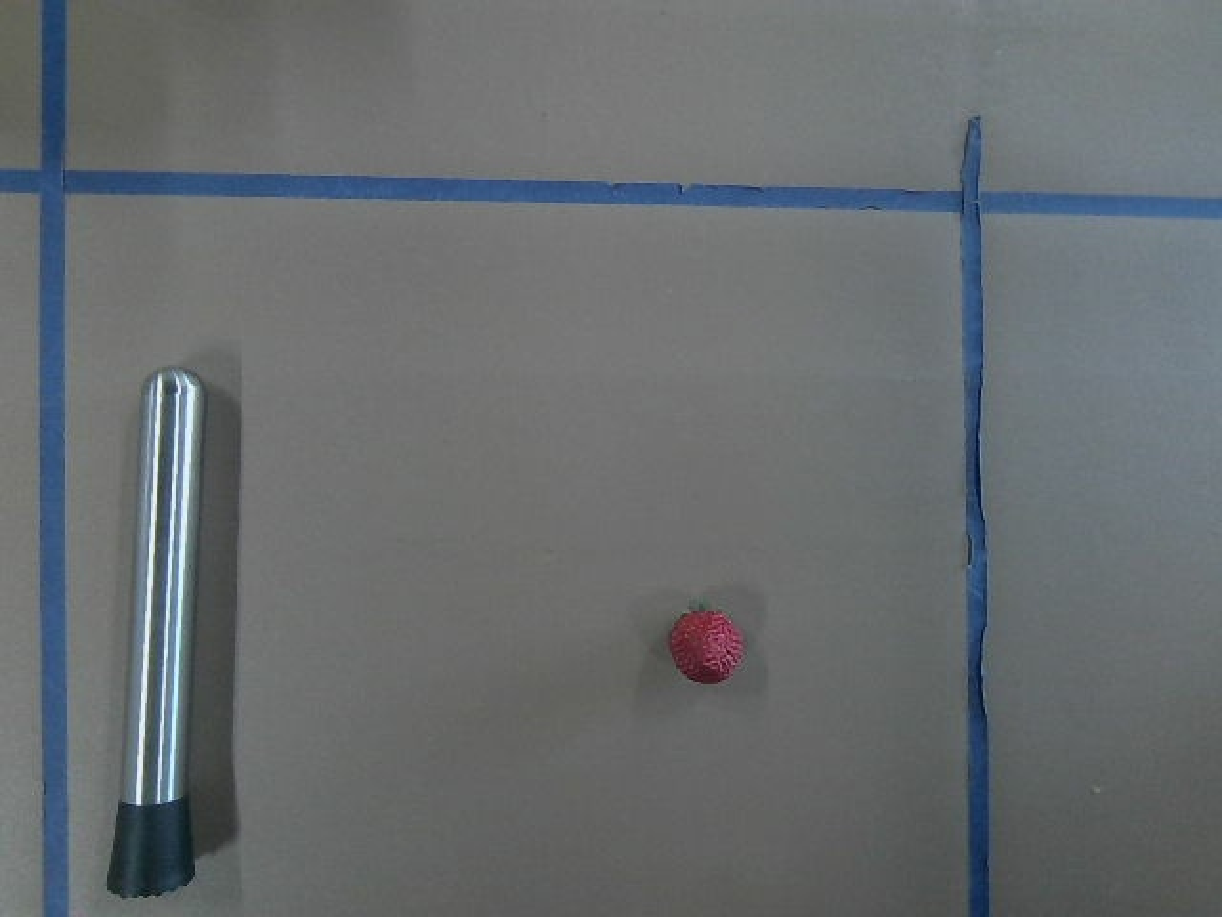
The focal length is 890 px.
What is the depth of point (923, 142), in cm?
40.5
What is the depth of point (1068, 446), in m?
0.410
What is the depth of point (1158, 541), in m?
0.414
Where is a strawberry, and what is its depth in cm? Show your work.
Position in the image: (707, 640)
Edges: (679, 619), (731, 672)
Apparent span = √((731 − 679)² + (672 − 619)²) = 74 px
Physical span ≈ 3.0 cm
Depth = focal length × physical span ÷ apparent span = 890 × 3.0 ÷ 74 = 36.1 cm
